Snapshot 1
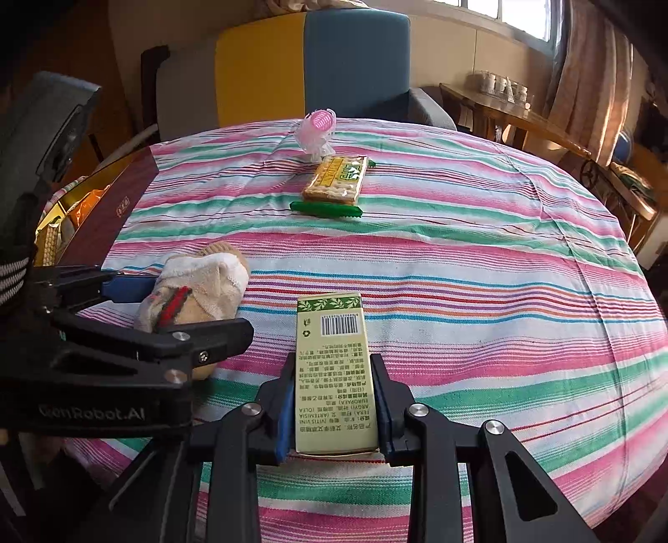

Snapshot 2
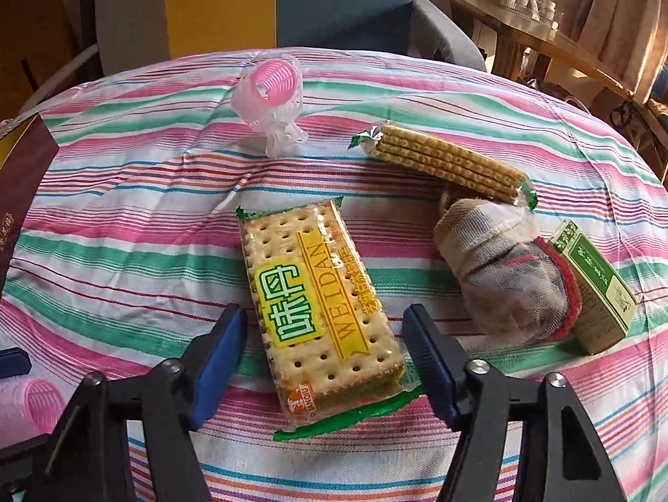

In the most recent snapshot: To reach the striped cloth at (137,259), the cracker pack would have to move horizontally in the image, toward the left.
